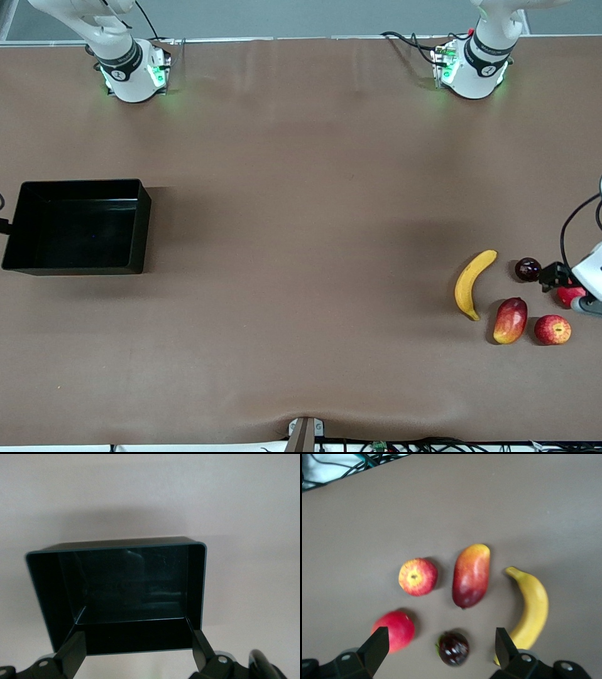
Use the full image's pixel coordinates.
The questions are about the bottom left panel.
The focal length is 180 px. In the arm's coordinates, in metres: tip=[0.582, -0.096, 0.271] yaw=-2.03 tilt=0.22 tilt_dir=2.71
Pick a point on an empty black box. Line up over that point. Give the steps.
Empty black box: at (196, 585)
Where the gripper would land: (144, 555)
Error right in the picture ≈ 0.107 m
Error up in the picture ≈ -0.049 m
Picture right, in the arm's axes = (cos(yaw), sin(yaw)) = (cos(-2.03), sin(-2.03)) = (-0.443, -0.896)
Picture up, in the arm's axes = (-sin(yaw), cos(yaw)) = (0.896, -0.443)
Move = error right · picture right + error up · picture up = 0.107 · (-0.443, -0.896) + (-0.049) · (0.896, -0.443) = (-0.091, -0.074) m
Goal = tip + move = (0.582, -0.096) + (-0.091, -0.074) = (0.491, -0.170) m
Length of the move = √((-0.091)² + (-0.074)²) = 0.117 m
Already lined up (within 0.02 m)? 0.117 ≥ 0.02, so no
